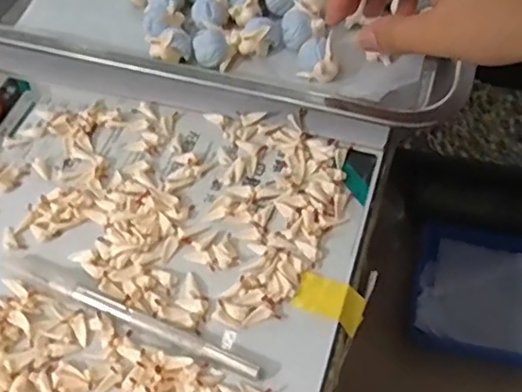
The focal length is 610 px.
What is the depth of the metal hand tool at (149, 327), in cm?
29.8
